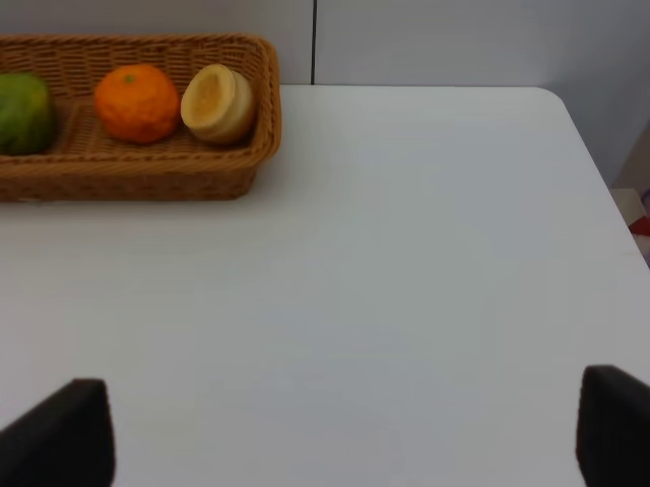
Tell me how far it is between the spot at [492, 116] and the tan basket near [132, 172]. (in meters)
0.383 m
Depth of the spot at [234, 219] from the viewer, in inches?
21.2 in
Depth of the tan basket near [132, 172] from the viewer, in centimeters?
48.3 cm
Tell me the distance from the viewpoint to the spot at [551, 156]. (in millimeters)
611 mm
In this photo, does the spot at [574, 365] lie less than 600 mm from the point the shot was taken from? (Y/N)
Y
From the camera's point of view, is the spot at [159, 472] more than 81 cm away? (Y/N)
N
